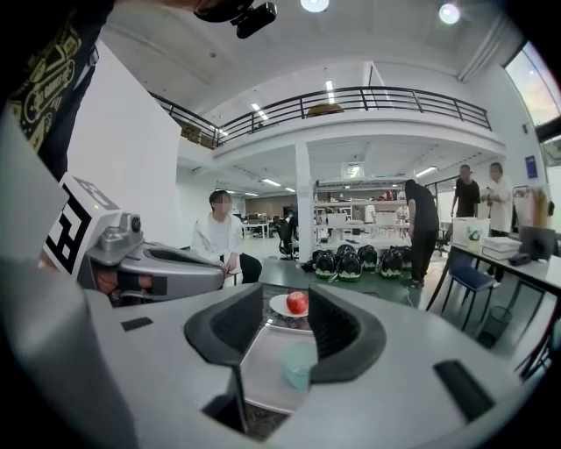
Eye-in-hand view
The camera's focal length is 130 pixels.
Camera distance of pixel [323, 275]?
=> 178.4 cm.
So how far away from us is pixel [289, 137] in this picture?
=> 238.4 cm.
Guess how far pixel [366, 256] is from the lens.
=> 189.8 cm.
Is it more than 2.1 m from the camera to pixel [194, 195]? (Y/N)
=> Y.
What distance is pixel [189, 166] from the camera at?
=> 353.4 cm.
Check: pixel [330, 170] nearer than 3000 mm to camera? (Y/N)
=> N.
